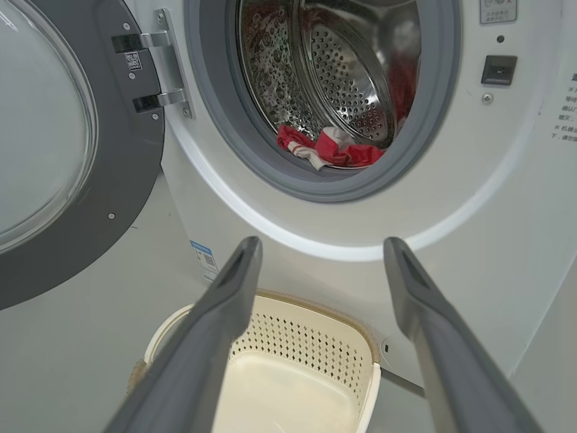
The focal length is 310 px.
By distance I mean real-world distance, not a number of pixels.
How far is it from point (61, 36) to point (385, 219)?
1.270ft

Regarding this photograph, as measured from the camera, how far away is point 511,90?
9.11 inches

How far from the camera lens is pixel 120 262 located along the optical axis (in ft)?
2.71

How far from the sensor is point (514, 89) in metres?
0.23

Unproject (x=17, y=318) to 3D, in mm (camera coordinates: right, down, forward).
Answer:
(-583, 220, 677)

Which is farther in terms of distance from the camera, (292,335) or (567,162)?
(292,335)

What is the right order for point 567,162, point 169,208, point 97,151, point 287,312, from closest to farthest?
point 567,162 → point 97,151 → point 287,312 → point 169,208

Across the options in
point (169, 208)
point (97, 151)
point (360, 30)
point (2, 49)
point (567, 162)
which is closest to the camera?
point (567, 162)

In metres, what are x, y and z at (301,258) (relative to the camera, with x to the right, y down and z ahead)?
(0.019, 0.060, 0.447)

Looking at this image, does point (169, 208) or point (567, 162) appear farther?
point (169, 208)

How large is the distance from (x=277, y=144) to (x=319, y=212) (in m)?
0.13

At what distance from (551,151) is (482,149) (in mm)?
51

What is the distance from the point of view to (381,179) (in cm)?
33.0

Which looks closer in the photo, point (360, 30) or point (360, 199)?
point (360, 199)

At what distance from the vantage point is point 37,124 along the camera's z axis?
13.40 inches

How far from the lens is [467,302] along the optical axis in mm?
324

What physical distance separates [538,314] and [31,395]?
29.56 inches

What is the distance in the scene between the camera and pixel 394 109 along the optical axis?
0.65 m

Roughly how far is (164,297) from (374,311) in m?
0.49

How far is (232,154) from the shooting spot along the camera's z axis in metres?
0.45

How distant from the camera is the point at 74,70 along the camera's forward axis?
35.1 centimetres

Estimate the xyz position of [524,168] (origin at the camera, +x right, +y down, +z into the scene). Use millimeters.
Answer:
(186, -38, 236)

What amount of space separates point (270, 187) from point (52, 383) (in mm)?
515
